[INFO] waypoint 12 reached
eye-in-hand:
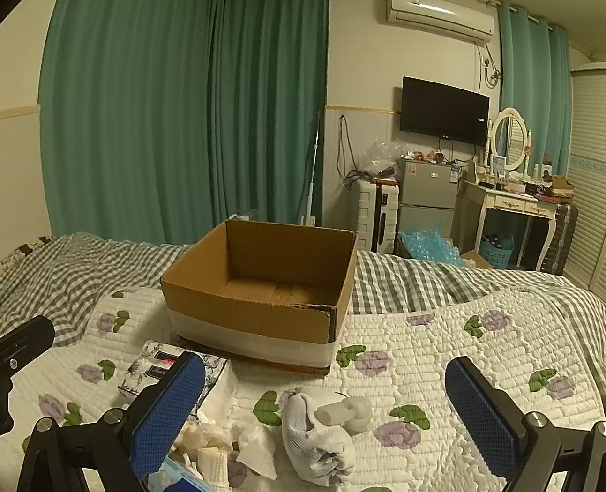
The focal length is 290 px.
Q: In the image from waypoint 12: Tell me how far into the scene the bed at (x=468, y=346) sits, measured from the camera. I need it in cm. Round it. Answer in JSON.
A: {"result_cm": 32}
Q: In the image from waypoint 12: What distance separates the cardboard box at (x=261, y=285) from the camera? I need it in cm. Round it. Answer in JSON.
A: {"result_cm": 48}
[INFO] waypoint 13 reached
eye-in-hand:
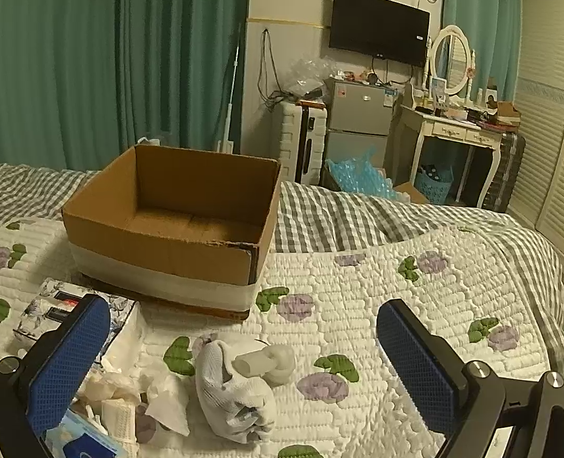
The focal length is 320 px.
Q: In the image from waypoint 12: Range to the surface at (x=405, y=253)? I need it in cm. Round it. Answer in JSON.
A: {"result_cm": 164}
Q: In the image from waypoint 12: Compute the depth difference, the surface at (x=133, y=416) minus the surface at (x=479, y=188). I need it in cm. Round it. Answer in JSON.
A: {"result_cm": -165}
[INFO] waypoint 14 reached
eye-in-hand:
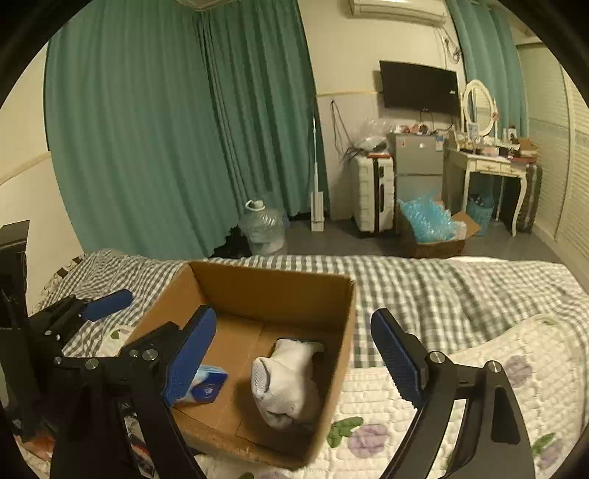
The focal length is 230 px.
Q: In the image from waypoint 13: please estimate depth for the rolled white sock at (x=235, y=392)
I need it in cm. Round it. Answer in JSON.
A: {"result_cm": 21}
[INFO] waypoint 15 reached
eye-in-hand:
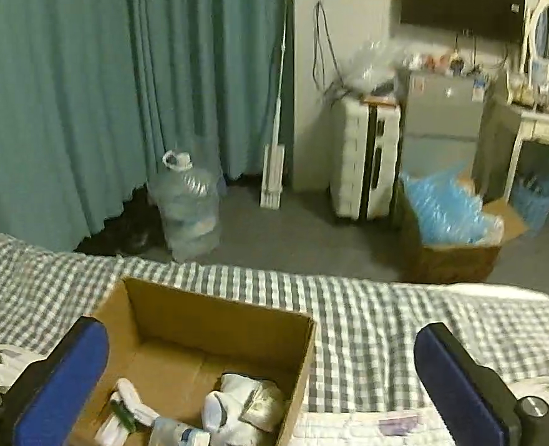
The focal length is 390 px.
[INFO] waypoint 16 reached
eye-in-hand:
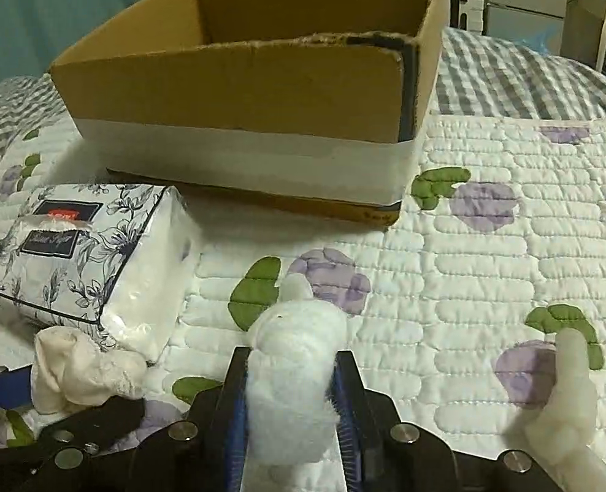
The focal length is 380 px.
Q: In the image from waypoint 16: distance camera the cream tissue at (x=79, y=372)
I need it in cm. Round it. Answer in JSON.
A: {"result_cm": 12}
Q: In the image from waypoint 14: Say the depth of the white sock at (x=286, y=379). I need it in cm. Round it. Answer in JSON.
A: {"result_cm": 19}
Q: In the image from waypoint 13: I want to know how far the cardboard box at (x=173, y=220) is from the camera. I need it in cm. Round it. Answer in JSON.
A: {"result_cm": 45}
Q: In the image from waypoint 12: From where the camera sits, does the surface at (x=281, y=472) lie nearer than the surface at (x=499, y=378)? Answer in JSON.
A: {"result": true}
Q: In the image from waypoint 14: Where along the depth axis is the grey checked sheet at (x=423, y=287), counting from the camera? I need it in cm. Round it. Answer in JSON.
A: {"result_cm": 31}
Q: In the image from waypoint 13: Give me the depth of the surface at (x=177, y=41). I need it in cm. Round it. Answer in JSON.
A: {"result_cm": 180}
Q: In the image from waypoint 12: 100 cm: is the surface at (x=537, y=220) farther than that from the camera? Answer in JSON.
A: {"result": true}
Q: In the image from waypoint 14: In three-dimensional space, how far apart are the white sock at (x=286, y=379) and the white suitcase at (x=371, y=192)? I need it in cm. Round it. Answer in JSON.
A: {"result_cm": 151}
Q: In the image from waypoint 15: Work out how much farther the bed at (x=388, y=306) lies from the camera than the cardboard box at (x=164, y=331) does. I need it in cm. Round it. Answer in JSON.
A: {"result_cm": 7}
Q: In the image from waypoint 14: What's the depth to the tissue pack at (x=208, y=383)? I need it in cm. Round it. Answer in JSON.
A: {"result_cm": 21}
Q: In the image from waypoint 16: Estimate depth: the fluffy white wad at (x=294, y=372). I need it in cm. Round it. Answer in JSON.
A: {"result_cm": 10}
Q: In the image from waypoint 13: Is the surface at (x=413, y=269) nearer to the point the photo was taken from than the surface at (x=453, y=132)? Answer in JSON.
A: {"result": true}
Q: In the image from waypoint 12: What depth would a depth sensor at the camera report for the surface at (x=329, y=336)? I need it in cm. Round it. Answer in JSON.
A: {"result_cm": 28}
